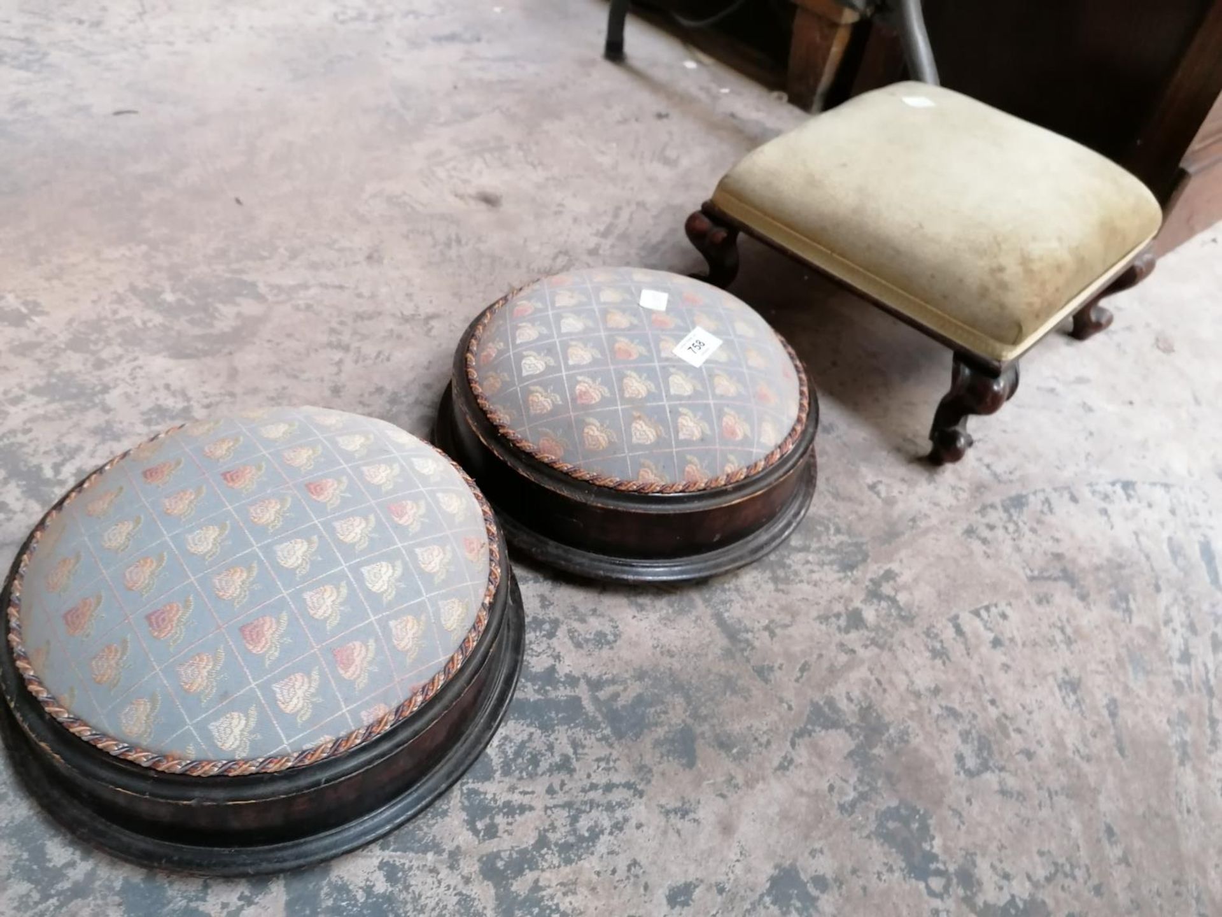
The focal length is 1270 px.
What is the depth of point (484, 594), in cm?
86.4
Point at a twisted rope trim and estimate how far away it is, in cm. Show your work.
Position in the image: (616, 481)
Endpoints: (477, 400), (790, 451)
Span in pixels = √((790 − 477)² + (451 − 400)²) = 317 px
Real span ≈ 24.1 cm
Depth = focal length × real span ÷ span in pixels = 1270 × 24.1 ÷ 317 = 96.6 cm
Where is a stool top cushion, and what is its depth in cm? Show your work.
Position in the image: (254, 592)
Endpoints: (16, 647), (492, 530)
Span in pixels = √((492 − 16)² + (647 − 530)²) = 490 px
Real span ≈ 31.2 cm
Depth = focal length × real span ÷ span in pixels = 1270 × 31.2 ÷ 490 = 80.9 cm
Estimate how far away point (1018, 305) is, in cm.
103.6
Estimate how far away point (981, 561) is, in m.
1.103
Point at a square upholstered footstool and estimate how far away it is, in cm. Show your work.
Position in the image: (944, 229)
Endpoints: (723, 177), (1142, 276)
Span in pixels = √((1142 − 723)² + (276 − 177)²) = 431 px
Real span ≈ 37.5 cm
Depth = focal length × real span ÷ span in pixels = 1270 × 37.5 ÷ 431 = 110.5 cm
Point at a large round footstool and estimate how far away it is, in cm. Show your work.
Position in the image: (633, 426)
Endpoints: (454, 374), (813, 474)
Span in pixels = √((813 − 454)² + (474 − 374)²) = 373 px
Real span ≈ 28.9 cm
Depth = focal length × real span ÷ span in pixels = 1270 × 28.9 ÷ 373 = 98.4 cm
